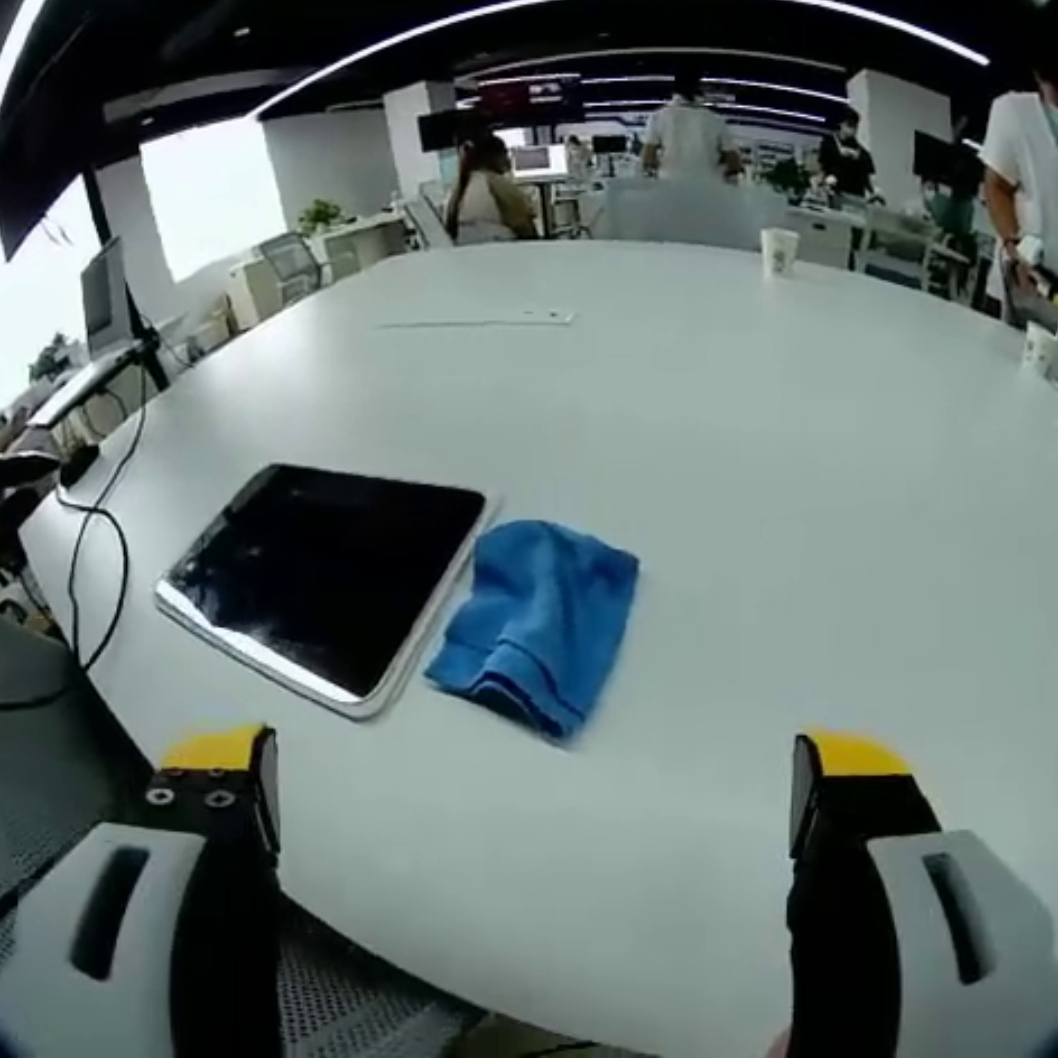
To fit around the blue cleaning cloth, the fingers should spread 7.7 centimetres.
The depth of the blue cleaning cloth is 19.3 centimetres.
